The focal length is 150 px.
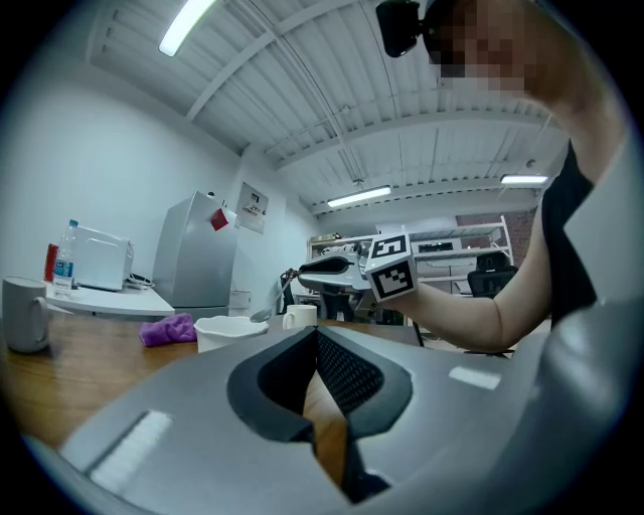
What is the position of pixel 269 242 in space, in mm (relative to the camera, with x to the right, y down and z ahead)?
(-748, -173, 2088)

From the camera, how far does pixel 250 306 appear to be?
1.707 metres

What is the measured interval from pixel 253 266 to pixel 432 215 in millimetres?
3385

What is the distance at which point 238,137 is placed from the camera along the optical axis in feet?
5.489

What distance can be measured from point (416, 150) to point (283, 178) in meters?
2.209

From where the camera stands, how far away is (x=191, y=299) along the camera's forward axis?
32.50 inches

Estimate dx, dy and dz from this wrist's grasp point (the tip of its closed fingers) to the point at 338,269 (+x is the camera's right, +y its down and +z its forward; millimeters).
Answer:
(24, -27, 174)

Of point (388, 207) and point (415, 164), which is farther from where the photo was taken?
point (388, 207)

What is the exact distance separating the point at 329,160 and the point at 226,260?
2.076 metres

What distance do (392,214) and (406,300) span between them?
129.00 inches

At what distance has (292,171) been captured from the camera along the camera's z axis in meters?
2.427

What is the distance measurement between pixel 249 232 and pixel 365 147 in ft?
6.665

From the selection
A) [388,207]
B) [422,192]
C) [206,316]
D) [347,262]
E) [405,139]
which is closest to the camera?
[347,262]

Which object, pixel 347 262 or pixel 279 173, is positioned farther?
pixel 279 173

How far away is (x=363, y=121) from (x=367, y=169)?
92.1cm

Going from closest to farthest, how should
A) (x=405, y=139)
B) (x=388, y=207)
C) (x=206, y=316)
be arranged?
(x=206, y=316), (x=405, y=139), (x=388, y=207)

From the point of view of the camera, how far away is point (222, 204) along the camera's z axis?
4.480 feet

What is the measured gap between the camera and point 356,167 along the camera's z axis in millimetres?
2292

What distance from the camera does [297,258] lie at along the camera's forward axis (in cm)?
286.4

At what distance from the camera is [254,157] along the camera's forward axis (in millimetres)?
1850

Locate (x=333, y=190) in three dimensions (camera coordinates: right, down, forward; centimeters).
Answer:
(24.3, -133.8, 300.0)

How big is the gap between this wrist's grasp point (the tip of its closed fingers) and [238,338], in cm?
11.5

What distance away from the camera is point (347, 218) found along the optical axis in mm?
3472

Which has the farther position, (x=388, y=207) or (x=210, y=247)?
(x=388, y=207)

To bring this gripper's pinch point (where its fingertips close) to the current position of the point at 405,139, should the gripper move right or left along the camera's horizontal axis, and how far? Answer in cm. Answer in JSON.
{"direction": "right", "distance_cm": 115.6}

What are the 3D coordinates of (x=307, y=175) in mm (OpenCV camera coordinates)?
(-260, -1438, 2551)

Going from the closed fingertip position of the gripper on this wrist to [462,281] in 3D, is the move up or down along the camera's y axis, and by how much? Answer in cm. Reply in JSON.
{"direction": "down", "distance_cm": 32.0}
